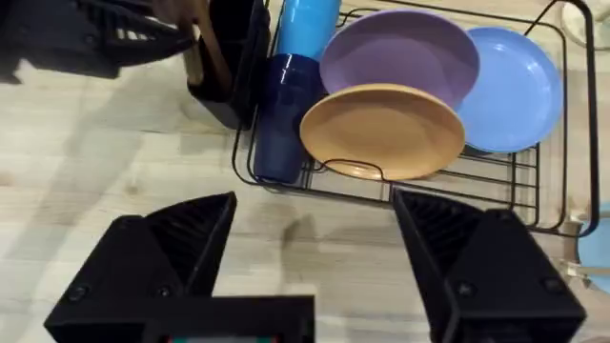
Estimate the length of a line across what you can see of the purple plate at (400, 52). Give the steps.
Real size: about 16.1 cm
Edge pixels: (327, 45), (478, 64)
Size in pixels = sqrt((478 - 327)^2 + (64 - 45)^2) = 152 px
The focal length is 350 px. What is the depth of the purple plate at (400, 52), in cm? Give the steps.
Depth = focal length * real size / size in pixels = 350 * 16.1 / 152 = 37.1 cm
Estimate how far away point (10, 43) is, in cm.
20.0
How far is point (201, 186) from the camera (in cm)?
46.9
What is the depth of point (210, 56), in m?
0.387
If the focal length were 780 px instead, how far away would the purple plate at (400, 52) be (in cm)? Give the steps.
Depth = focal length * real size / size in pixels = 780 * 16.1 / 152 = 82.6 cm
